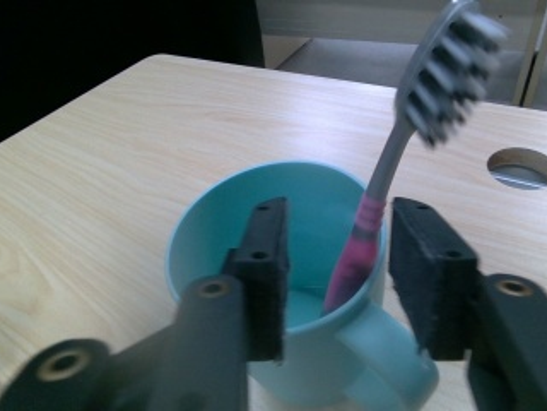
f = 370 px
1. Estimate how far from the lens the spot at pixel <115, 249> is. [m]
0.310
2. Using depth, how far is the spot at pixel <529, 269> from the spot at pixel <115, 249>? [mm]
298
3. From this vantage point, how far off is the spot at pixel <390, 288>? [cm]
22.7
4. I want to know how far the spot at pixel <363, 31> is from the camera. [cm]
145.1
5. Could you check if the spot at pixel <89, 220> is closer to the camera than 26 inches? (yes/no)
Yes
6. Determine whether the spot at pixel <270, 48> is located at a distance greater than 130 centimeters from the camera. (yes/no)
Yes
